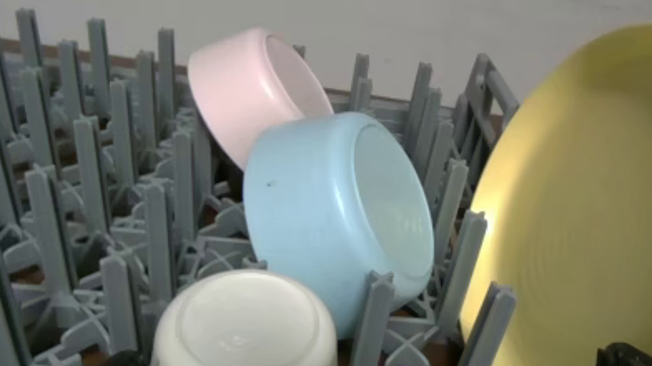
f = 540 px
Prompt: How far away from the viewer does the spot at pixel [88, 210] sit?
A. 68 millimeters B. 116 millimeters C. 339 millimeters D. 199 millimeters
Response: C. 339 millimeters

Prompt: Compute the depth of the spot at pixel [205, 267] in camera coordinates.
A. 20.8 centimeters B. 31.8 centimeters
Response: B. 31.8 centimeters

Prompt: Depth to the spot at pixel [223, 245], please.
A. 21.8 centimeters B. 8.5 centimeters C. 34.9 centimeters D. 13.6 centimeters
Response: C. 34.9 centimeters

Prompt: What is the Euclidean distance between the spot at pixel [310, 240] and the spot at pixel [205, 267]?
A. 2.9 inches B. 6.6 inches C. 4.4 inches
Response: C. 4.4 inches

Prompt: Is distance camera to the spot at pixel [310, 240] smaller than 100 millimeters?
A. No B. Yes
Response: A. No

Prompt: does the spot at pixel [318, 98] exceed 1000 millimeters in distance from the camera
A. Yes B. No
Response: B. No

